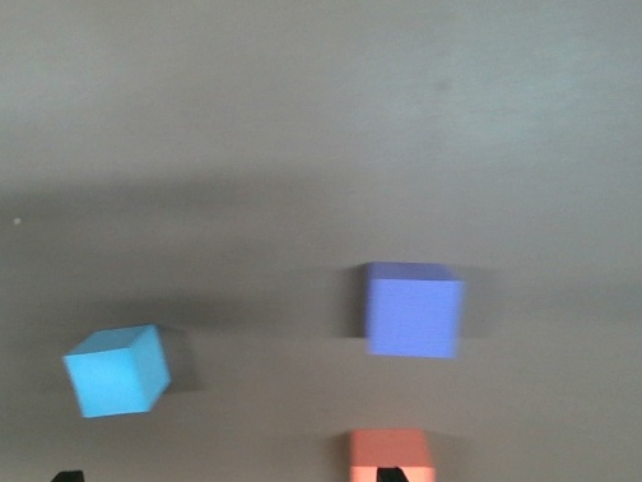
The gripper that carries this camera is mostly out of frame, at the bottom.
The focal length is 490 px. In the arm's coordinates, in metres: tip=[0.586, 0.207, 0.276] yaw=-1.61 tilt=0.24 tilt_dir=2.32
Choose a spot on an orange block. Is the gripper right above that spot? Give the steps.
Orange block: at (376, 448)
Going straight down, the gripper lands at: (302, 277)
Gap right in the image: about 0.070 m
Gap up in the image: about -0.146 m
Image right, in the arm's axes = (cos(yaw), sin(yaw)) = (cos(-1.61), sin(-1.61)) = (-0.039, -0.999)
Image up, in the arm's axes = (-sin(yaw), cos(yaw)) = (0.999, -0.039)
Move = gap right * image right + gap up * image up = 0.070 * (-0.039, -0.999) + (-0.146) * (0.999, -0.039) = (-0.149, -0.064) m
Target = tip + move = (0.586, 0.207) + (-0.149, -0.064) = (0.437, 0.143) m
Distance to move = sqrt((-0.149)^2 + (-0.064)^2) = 0.162 m
Lined up (within 0.02 m)? 0.162 >= 0.02, so no
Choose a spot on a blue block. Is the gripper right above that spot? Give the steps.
Blue block: at (117, 369)
Going straight down, the gripper lands at: (302, 277)
Gap right in the image: about -0.145 m
Gap up in the image: about -0.065 m
Image right, in the arm's axes = (cos(yaw), sin(yaw)) = (cos(-1.61), sin(-1.61)) = (-0.039, -0.999)
Image up, in the arm's axes = (-sin(yaw), cos(yaw)) = (0.999, -0.039)
Move = gap right * image right + gap up * image up = -0.145 * (-0.039, -0.999) + (-0.065) * (0.999, -0.039) = (-0.059, 0.147) m
Target = tip + move = (0.586, 0.207) + (-0.059, 0.147) = (0.527, 0.354) m
Distance to move = sqrt((-0.059)^2 + 0.147^2) = 0.158 m
Lined up (within 0.02 m)? 0.158 >= 0.02, so no
